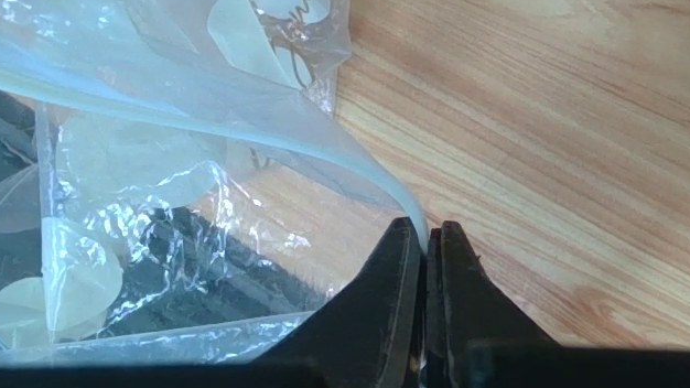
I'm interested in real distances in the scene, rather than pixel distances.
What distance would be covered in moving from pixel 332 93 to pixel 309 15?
30mm

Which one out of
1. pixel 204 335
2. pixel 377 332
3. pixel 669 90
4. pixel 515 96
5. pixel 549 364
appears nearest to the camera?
pixel 549 364

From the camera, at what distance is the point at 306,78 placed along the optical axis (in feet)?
0.862

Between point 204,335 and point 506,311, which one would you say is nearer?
point 506,311

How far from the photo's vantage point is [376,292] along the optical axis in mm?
105

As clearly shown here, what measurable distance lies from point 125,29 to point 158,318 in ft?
0.496

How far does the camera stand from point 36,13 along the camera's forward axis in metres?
0.277

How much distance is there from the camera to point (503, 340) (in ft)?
0.280

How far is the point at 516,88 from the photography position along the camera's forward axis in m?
0.233

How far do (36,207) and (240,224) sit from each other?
0.126m

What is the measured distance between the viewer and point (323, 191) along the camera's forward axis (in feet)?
0.964

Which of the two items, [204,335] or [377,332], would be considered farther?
[204,335]

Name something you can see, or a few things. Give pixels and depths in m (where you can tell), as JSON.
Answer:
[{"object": "whitish zipper", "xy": [273, 138]}, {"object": "bag", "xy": [141, 9], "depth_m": 0.269}]

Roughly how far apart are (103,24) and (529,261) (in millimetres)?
183

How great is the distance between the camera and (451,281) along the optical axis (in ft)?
0.350

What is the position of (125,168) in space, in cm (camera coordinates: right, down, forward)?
(-9.8, -1.2, 33.2)

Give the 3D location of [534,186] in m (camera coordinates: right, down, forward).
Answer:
(0.068, -0.003, 0.248)

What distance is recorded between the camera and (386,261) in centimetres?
11.9
